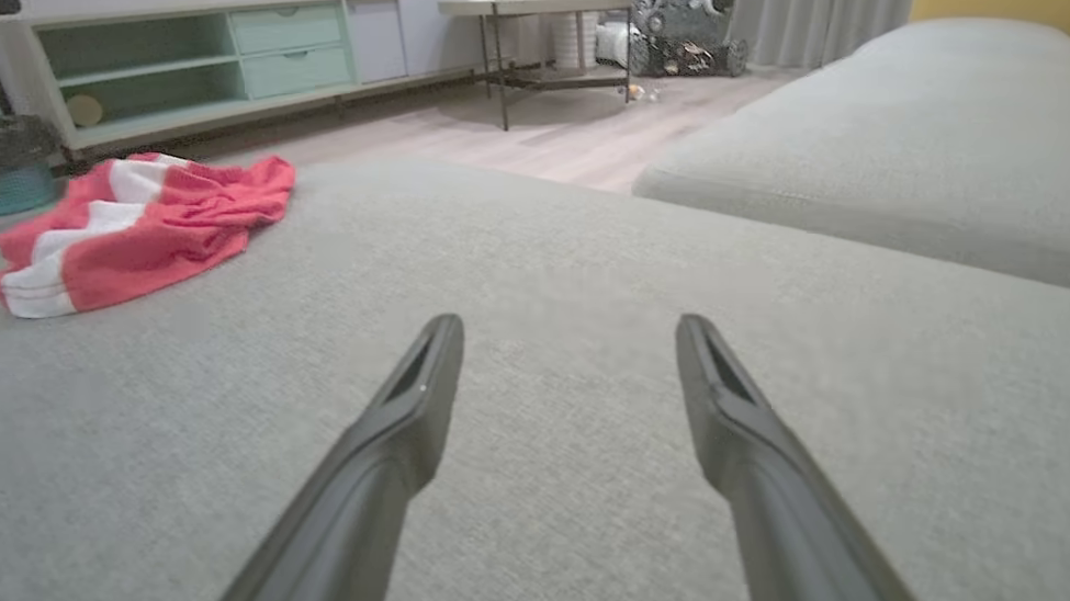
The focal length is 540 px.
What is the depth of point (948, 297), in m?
0.259
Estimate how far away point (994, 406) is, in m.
0.186
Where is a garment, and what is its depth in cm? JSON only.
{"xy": [158, 213], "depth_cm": 32.4}
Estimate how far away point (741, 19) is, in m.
3.453
